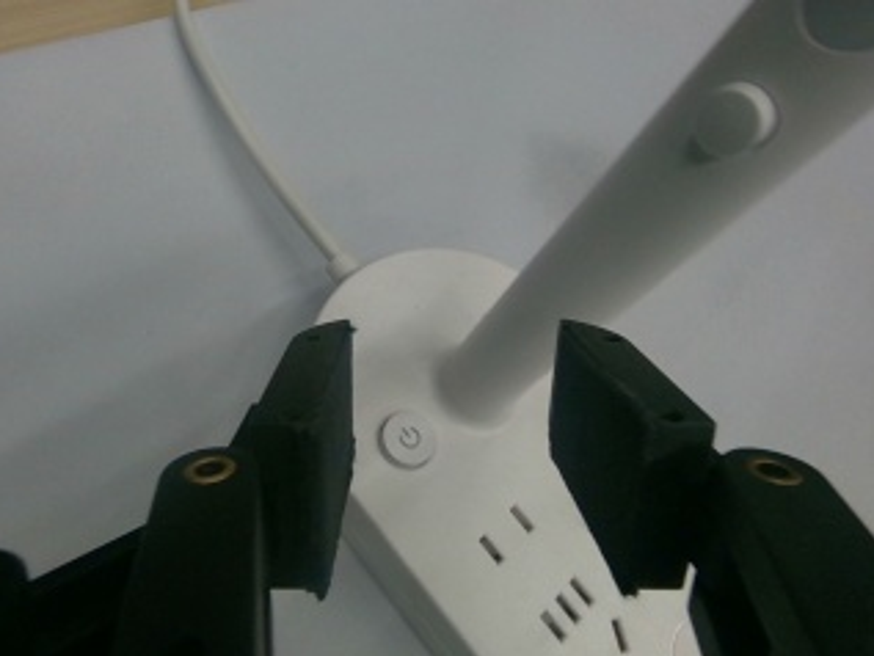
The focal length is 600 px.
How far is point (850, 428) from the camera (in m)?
0.259
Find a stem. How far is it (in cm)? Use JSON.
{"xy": [599, 232], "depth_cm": 10.8}
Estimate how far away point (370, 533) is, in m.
0.157
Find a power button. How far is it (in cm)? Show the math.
Pixel: (409, 445)
Edges: (379, 439), (434, 439)
Apparent size = 434 - 379 = 55 px
True size: about 1.5 cm
Depth = focal length * true size / apparent size = 600 * 1.5 / 55 = 16.4 cm
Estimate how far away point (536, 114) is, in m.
0.298
